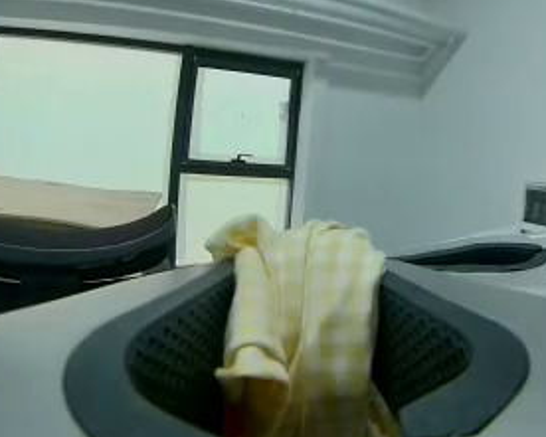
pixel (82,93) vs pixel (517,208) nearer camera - Pixel (517,208)
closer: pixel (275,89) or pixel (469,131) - Pixel (469,131)
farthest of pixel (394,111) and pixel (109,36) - Pixel (394,111)
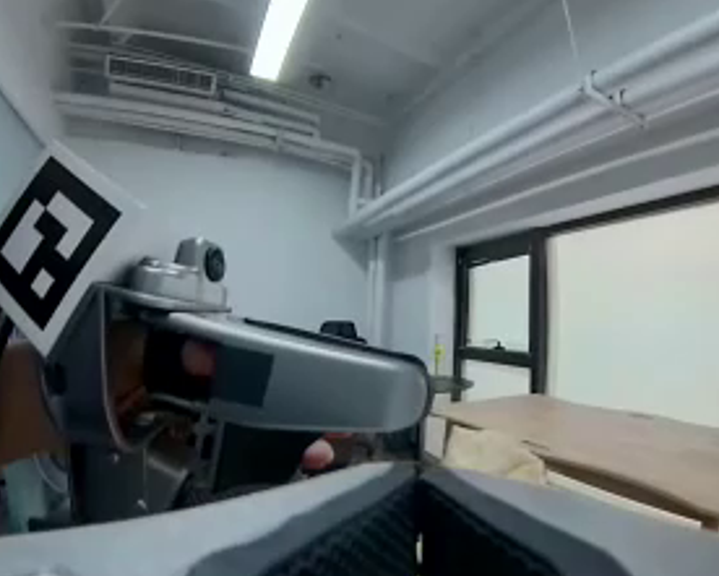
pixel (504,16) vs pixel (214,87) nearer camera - Pixel (504,16)
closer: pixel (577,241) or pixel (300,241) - Pixel (577,241)
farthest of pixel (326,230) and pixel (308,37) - Pixel (326,230)
